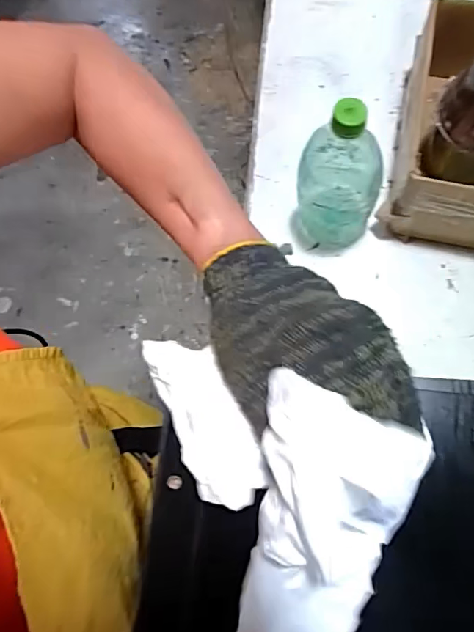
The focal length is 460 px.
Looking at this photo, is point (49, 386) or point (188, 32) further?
point (188, 32)

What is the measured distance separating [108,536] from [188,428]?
0.238ft

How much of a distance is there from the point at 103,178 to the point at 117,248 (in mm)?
269

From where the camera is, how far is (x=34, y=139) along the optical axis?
0.29 meters

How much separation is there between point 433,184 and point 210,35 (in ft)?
5.52

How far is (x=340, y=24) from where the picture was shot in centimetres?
63.7

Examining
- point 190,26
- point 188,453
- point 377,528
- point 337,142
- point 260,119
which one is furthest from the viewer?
point 190,26

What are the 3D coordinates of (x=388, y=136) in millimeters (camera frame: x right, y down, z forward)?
(207, -245, 586)

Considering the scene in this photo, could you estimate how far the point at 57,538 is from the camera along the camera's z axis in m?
0.23

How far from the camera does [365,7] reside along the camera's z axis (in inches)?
25.13

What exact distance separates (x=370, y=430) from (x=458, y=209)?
35.5 cm

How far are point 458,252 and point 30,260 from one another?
1.42 meters

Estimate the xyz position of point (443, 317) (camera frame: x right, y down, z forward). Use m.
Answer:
(0.244, 0.002, 0.511)

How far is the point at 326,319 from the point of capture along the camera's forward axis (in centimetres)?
23.4

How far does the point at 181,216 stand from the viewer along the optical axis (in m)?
0.31

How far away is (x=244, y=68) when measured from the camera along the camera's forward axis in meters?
1.71

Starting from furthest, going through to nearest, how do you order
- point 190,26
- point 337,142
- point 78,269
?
point 190,26, point 78,269, point 337,142

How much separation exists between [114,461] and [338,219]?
13.08 inches

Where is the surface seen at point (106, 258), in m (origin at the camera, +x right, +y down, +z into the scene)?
(-0.411, -0.192, 1.555)

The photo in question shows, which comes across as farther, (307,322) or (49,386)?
(49,386)

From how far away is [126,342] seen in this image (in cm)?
147.7

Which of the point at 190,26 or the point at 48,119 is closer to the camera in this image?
the point at 48,119

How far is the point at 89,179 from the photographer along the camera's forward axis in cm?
162.2
